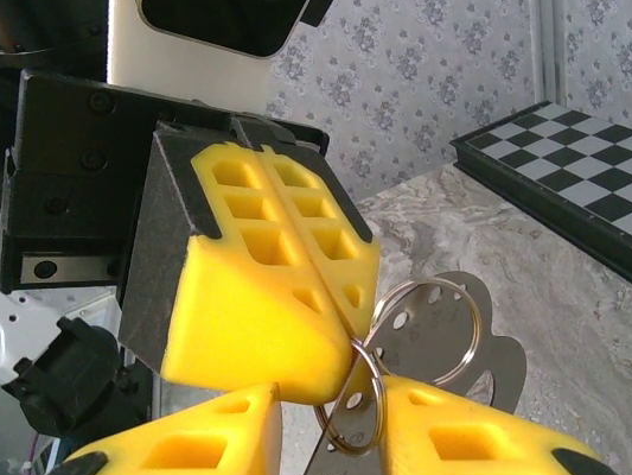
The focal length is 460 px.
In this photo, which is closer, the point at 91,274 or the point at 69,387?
the point at 91,274

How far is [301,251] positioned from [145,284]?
0.039 m

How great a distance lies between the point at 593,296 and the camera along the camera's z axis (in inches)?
17.97

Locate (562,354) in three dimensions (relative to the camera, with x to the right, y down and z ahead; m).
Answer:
(0.224, 0.106, 0.417)

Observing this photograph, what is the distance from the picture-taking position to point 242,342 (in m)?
0.092

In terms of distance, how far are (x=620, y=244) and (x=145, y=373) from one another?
0.533 metres

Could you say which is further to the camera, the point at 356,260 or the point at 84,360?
the point at 84,360

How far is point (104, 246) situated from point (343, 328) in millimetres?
87

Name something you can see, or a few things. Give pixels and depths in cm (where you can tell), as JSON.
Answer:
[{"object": "checkerboard", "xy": [607, 190], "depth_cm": 51.5}, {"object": "silvery keyring", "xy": [429, 325]}]

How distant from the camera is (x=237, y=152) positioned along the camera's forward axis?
0.119 metres

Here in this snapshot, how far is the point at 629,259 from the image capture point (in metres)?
0.446

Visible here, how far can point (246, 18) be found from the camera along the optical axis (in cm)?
12.5

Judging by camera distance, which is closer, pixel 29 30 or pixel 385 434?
pixel 385 434

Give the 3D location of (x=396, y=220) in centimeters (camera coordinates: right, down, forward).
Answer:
(11.7, -2.5, 67.0)

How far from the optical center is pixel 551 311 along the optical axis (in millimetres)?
458

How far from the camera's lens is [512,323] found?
1.514 ft

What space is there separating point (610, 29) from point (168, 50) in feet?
2.424

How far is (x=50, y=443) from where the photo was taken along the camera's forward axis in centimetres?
52.6
